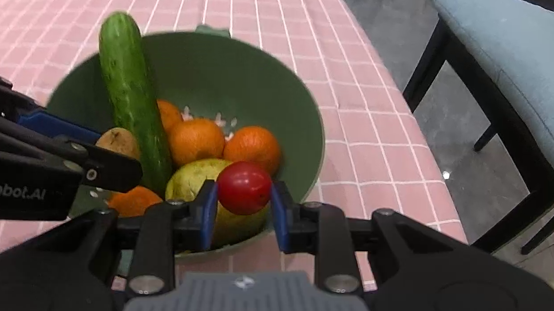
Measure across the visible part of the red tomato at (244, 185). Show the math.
Physical size ≈ 2.4 cm
Endpoints: (244, 161), (244, 215)
Size in pixels = 215 − 161 = 54 px
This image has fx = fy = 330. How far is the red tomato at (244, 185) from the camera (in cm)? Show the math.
Distance = focal length × physical size ÷ size in pixels = 330 × 2.4 ÷ 54 = 14.7 cm
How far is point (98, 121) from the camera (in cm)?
26.5
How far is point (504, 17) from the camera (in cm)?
39.2
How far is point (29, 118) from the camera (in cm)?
13.7
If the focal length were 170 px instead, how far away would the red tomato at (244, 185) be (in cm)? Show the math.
Distance = focal length × physical size ÷ size in pixels = 170 × 2.4 ÷ 54 = 7.6 cm
